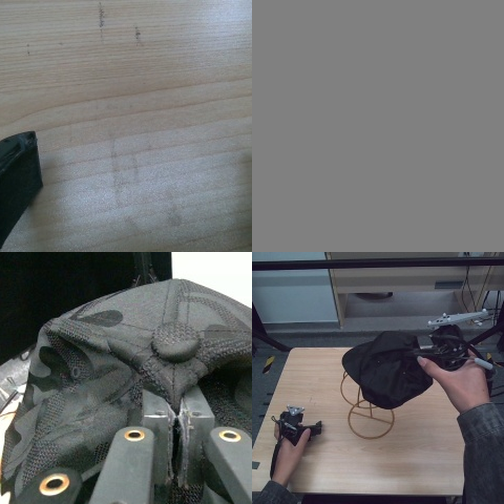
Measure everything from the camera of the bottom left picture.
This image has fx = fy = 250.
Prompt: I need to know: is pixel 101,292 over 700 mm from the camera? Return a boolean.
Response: true

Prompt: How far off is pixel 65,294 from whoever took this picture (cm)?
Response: roughly 158.0 cm

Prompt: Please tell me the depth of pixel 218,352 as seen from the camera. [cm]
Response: roughly 9.7 cm

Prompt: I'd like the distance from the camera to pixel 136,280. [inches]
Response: roughly 63.0 in

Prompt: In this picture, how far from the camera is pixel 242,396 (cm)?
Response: roughly 11.7 cm

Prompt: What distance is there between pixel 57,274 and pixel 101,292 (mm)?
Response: roughly 353 mm

